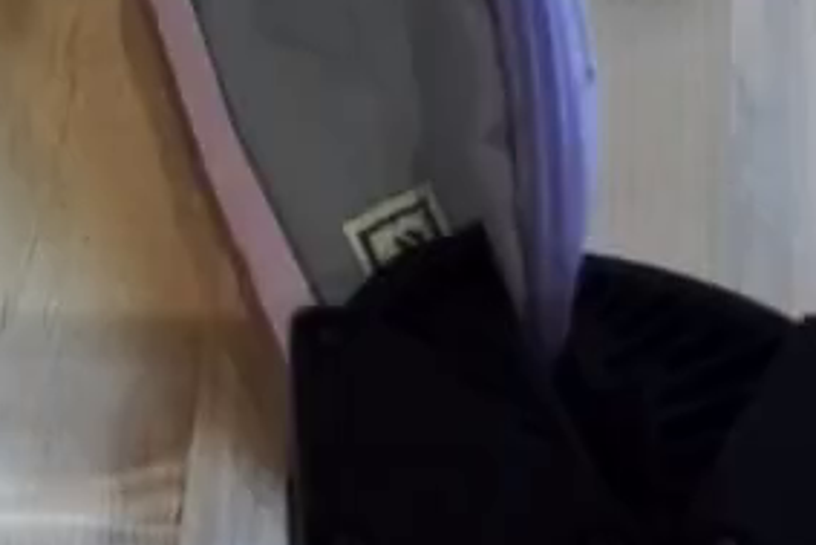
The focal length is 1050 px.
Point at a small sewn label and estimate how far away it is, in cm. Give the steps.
Pixel: (405, 220)
Edges: (353, 250), (437, 205)
Apparent size = sqrt((437 - 353)^2 + (250 - 205)^2) = 95 px
True size ≈ 1.8 cm
Depth = focal length * true size / apparent size = 1050 * 1.8 / 95 = 19.9 cm
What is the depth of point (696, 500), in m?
0.13
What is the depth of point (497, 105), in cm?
18.4
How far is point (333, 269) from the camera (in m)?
0.20
